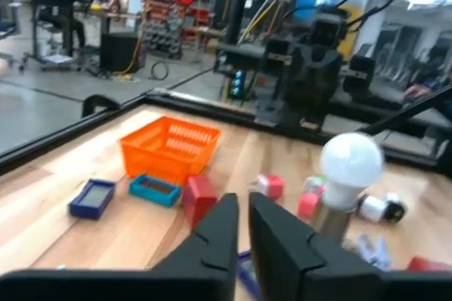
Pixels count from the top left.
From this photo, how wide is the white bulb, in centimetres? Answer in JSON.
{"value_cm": 5.4}
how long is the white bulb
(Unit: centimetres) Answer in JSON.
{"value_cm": 7.9}
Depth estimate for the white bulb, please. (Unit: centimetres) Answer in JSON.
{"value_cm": 29.5}
